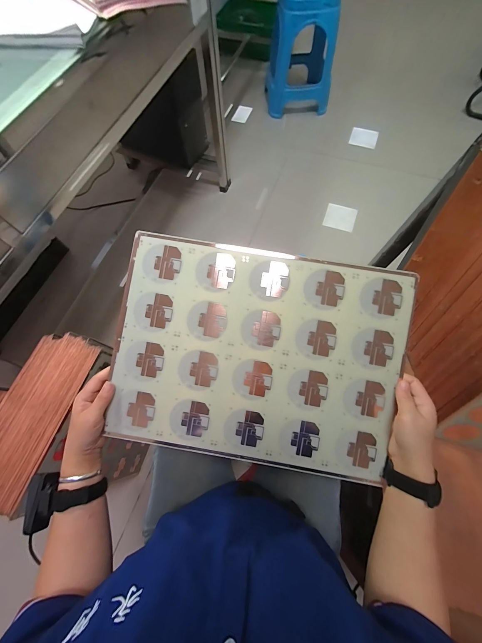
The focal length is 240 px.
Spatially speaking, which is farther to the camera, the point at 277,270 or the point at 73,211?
the point at 73,211

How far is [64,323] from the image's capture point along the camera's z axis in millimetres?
946

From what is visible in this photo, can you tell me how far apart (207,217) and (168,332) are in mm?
959

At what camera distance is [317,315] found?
1.249 feet

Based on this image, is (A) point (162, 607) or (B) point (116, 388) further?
(B) point (116, 388)

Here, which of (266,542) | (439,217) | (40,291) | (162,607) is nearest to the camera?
(162,607)

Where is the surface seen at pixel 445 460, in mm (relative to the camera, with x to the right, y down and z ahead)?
(431, 294, 513)

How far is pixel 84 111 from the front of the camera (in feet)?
1.526

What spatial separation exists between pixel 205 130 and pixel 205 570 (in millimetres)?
1462

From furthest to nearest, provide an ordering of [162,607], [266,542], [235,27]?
[235,27]
[266,542]
[162,607]

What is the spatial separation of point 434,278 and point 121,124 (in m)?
0.824

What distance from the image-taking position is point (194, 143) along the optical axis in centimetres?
107.4

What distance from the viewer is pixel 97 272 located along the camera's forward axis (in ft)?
3.284

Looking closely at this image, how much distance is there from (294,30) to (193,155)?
77.8 centimetres

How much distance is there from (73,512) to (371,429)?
44.5 cm

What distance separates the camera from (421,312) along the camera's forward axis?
2.043 ft

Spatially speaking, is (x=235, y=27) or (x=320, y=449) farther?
(x=235, y=27)

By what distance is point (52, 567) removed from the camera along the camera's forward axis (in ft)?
1.002

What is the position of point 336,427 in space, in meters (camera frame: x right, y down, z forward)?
(0.149, 0.166, 0.379)

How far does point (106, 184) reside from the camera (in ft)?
3.992

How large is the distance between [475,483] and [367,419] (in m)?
0.364

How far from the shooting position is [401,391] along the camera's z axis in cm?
35.8

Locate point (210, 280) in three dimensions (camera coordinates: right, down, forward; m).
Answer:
(-0.049, -0.065, 0.390)
